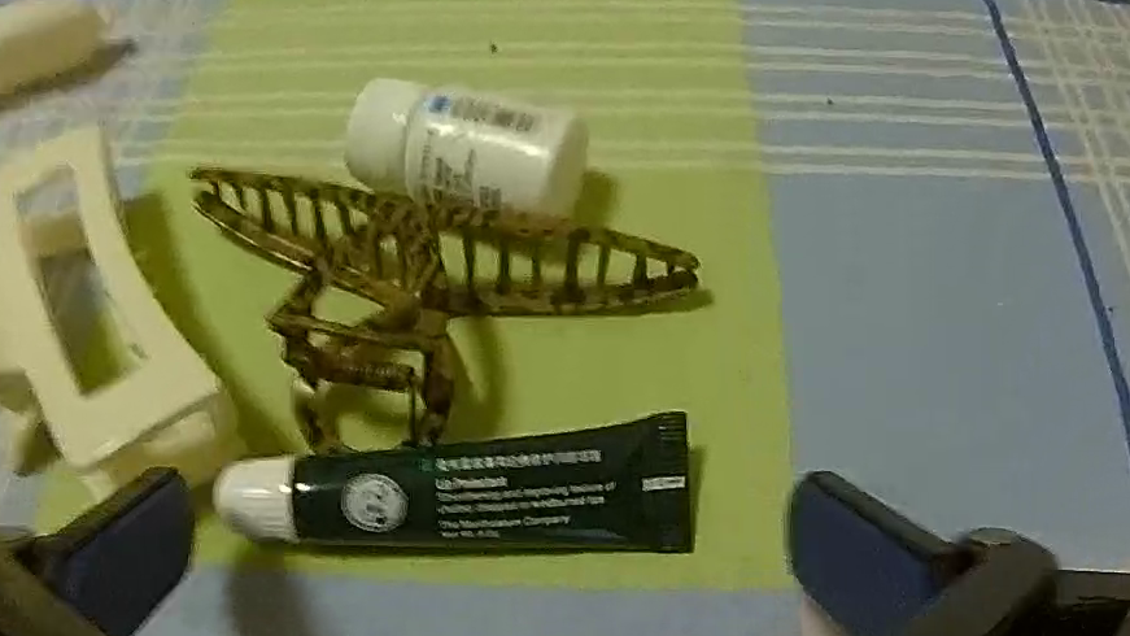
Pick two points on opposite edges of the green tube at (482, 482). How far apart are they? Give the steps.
Real span ≈ 8.1 cm
Edge pixels: (226, 482), (692, 482)
Apparent span = 692 - 226 = 466 px
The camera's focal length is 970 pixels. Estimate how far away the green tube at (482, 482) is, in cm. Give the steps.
Distance from the camera = focal length * real span / apparent span = 970 * 8.1 / 466 = 16.9 cm
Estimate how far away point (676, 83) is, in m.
0.235
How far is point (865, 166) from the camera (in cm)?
21.4
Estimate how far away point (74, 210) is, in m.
0.193
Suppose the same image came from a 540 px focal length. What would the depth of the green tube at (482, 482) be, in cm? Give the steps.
Distance from the camera = focal length * real span / apparent span = 540 * 8.1 / 466 = 9.4 cm
